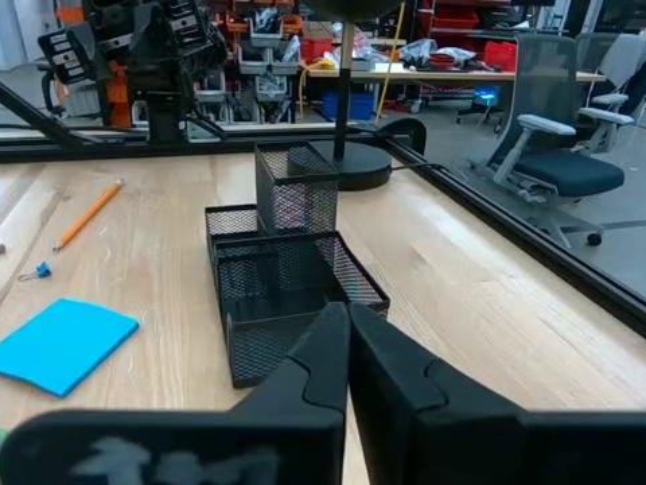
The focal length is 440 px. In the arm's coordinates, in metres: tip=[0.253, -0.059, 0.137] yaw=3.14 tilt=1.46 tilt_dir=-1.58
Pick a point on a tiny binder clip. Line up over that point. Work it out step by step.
Tiny binder clip: pixel (35, 274)
Going straight down, the gripper lands: below the image
Offset right in the image ≈ -0.244 m
Offset up in the image ≈ 0.243 m
Image right, in the arm's axes = (cos(yaw), sin(yaw)) = (cos(3.14), sin(3.14)) = (-1.000, 0.002)
Image up, in the arm's axes = (-sin(yaw), cos(yaw)) = (-0.002, -1.000)
Move = offset right × image right + offset up × image up = -0.244 × (-1.000, 0.002) + 0.243 × (-0.002, -1.000) = (0.244, -0.243) m
Target = tip + move = (0.253, -0.059) + (0.244, -0.243) = (0.497, -0.302) m
Distance to move = √(0.244² + (-0.243)²) = 0.344 m
Already lined up (within 0.02 m)? 0.344 ≥ 0.02, so no
